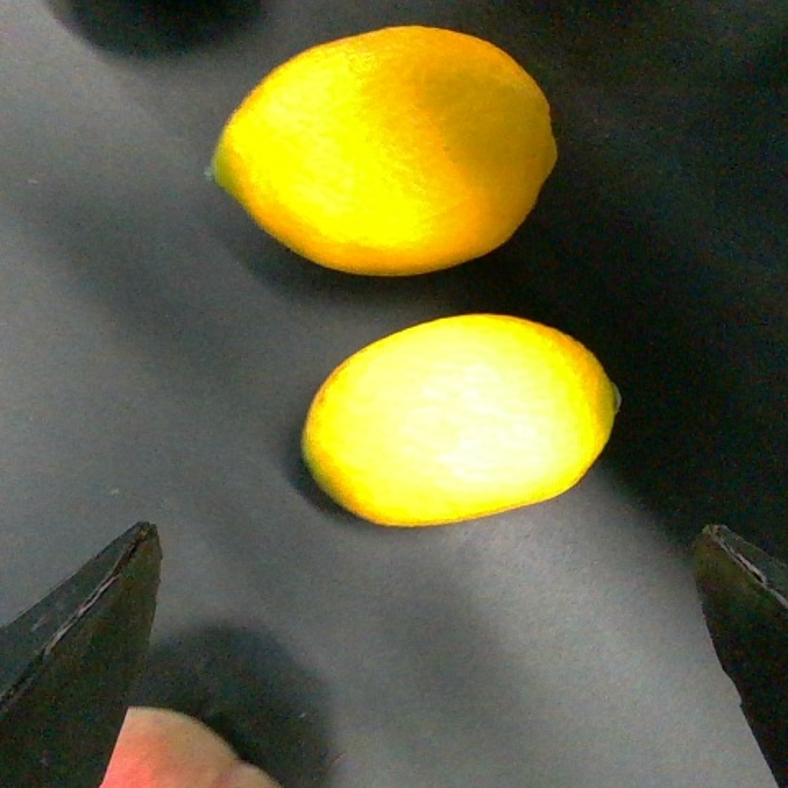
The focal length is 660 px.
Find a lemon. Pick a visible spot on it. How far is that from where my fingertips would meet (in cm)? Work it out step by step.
Where the fingertips would meet: at (418, 548), depth ≈ 10.0 cm
Lemon: at (394, 151), depth ≈ 15.2 cm
Ahead = object depth − fingertip depth = 15.2 − 10.0 = 5.2 cm
Right of the fingertips ≈ -0.1 cm
Down from the fingertips ≈ -8.1 cm
Total distance = √(ahead² + right² + down²) = √(5.2² + (-0.1)² + (-8.1)²) = 9.6 cm
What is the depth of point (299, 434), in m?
0.195
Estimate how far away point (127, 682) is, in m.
0.089
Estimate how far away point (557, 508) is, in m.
0.192
